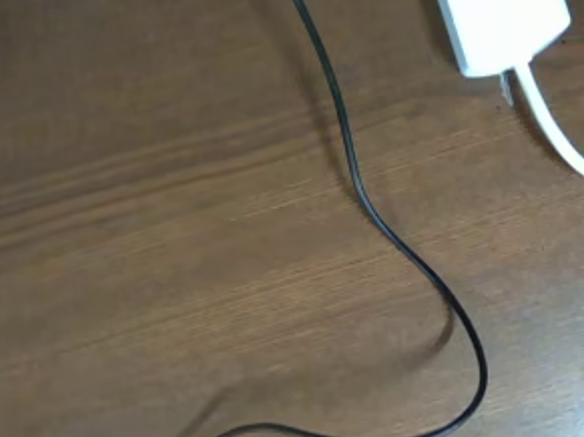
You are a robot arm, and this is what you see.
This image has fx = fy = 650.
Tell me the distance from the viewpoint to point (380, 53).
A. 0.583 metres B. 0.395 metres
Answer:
B
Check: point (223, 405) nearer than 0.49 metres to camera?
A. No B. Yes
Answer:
B
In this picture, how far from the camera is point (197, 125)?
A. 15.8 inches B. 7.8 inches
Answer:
A
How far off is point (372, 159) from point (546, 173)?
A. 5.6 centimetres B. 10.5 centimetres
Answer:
B
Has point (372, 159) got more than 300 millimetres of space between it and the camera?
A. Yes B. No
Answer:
A
